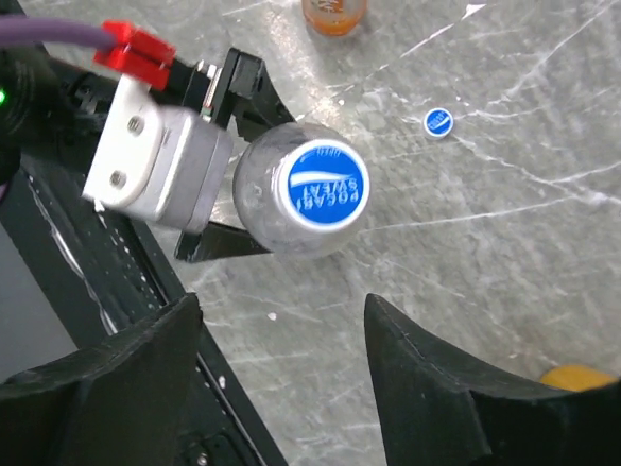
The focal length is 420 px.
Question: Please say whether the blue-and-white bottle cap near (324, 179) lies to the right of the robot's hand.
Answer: Yes.

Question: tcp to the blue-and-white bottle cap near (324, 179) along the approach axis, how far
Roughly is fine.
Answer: ~0.02 metres.

